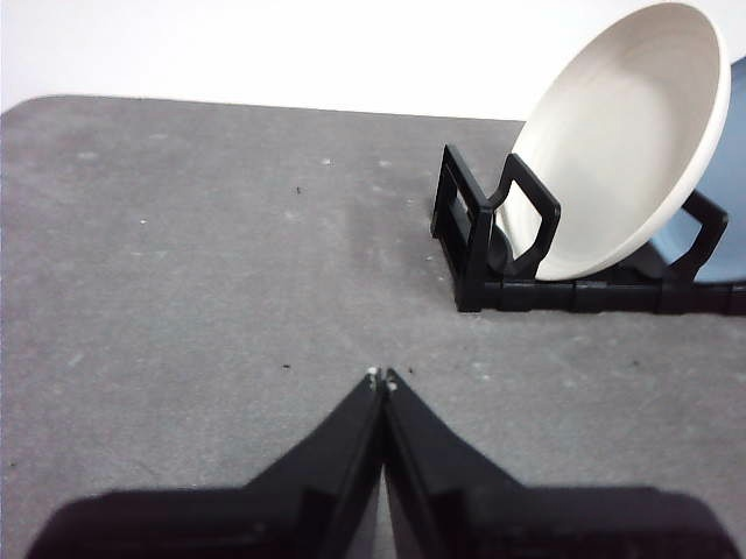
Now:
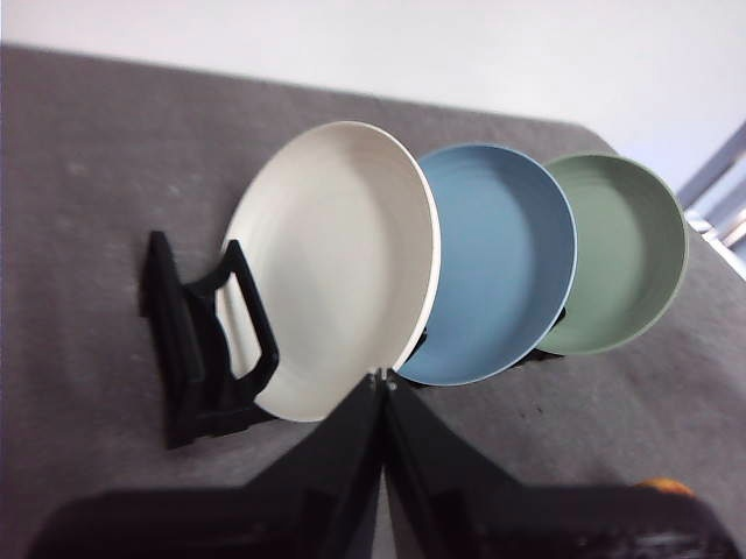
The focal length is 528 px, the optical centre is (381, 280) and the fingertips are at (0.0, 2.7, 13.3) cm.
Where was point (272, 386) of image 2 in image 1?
[549, 262]
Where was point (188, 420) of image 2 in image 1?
[475, 286]
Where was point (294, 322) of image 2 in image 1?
[571, 217]
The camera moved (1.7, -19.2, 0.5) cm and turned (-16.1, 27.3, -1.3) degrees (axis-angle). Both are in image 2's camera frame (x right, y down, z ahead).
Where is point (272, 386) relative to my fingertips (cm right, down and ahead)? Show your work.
Match in image 1: (549, 262)
Lens distortion: small
Without the rotation = (549, 262) rotated by (16.1, -27.3, 1.3) degrees = (294, 109)
Shift in y = 109 - 386 = -277 px
Pixels from centre = 109 - 280 = -171 px
Depth = (focal length · move down - pixels from centre · move ahead) / shift = (528 · (-19.2) - (-171) · 0.5) / (-277) = (-10137.6 - (-85.5)) / (-277) = -10052.1 / (-277) = 36.3 cm
Right of the camera = (x - centre x) · depth / focal length = (272 - 381) · 36.3 / 528 = -7.5 cm
Down from the camera = (y - centre y) · depth / focal length = (386 - 280) · 36.3 / 528 = 7.3 cm
From the fingertips = (right, down, depth) - fingertips = (-7.5, 7.3, 36.3) - (0.0, 2.7, 13.3) = (-7.5, 4.6, 23.0) cm
Is that point where the fingertips would close? no
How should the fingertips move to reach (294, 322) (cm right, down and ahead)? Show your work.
Match in image 1: (571, 217)
Lens distortion: small
Without the rotation = (571, 217) rotated by (16.1, -27.3, 1.3) degrees = (317, 64)
Shift in y = 64 - 322 = -258 px
Pixels from centre = 64 - 280 = -216 px
Depth = (focal length · move down - pixels from centre · move ahead) / shift = (528 · (-19.2) - (-216) · 0.5) / (-258) = (-10137.6 - (-108)) / (-258) = -10029.6 / (-258) = 38.9 cm
Right of the camera = (x - centre x) · depth / focal length = (294 - 381) · 38.9 / 528 = -6.4 cm
Down from the camera = (y - centre y) · depth / focal length = (322 - 280) · 38.9 / 528 = 3.1 cm
From the fingertips = (right, down, depth) - fingertips = (-6.4, 3.1, 38.9) - (0.0, 2.7, 13.3) = (-6.4, 0.4, 25.6) cm
Is that point where the fingertips would close? no
